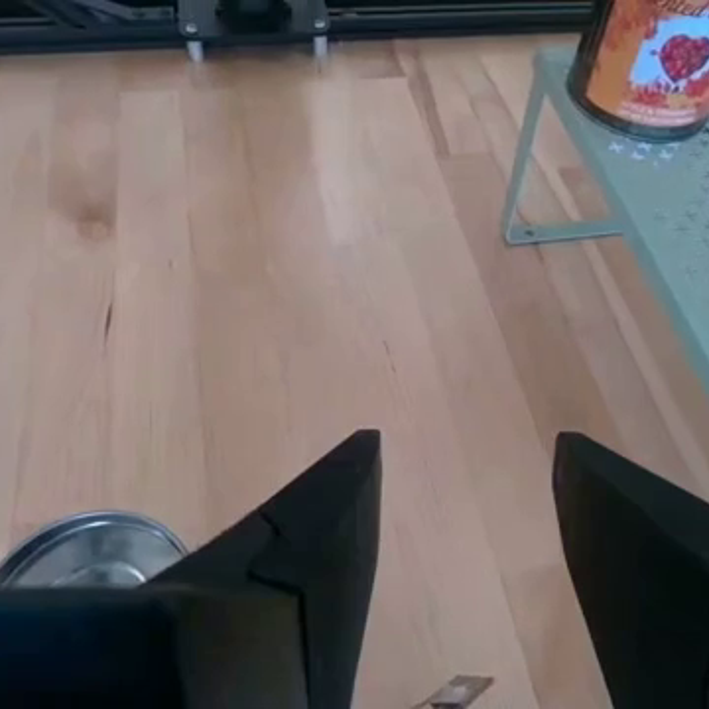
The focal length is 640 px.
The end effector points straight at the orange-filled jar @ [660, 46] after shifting 10 cm right and 8 cm up.
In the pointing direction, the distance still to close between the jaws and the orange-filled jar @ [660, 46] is 22 cm.
